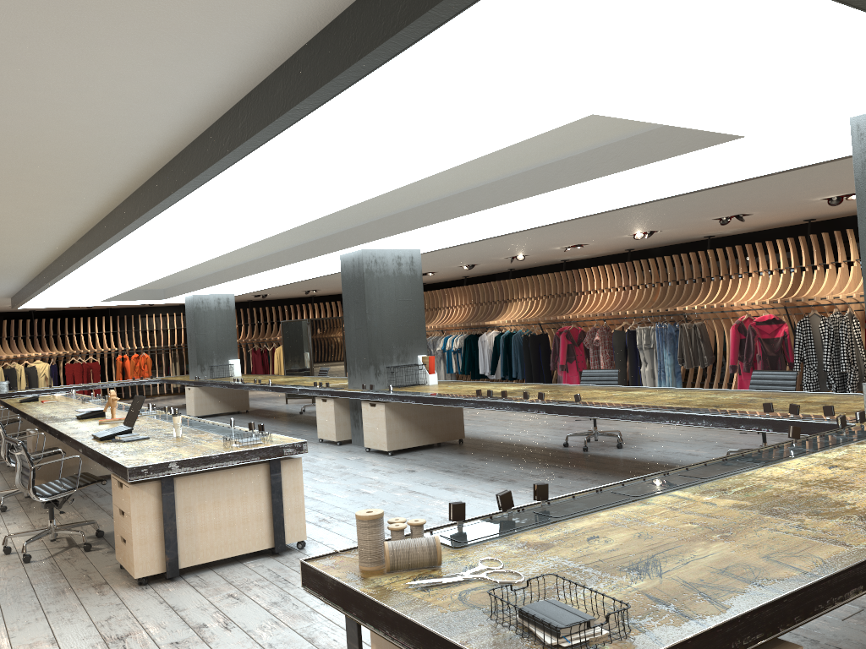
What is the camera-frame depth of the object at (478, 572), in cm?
214.3
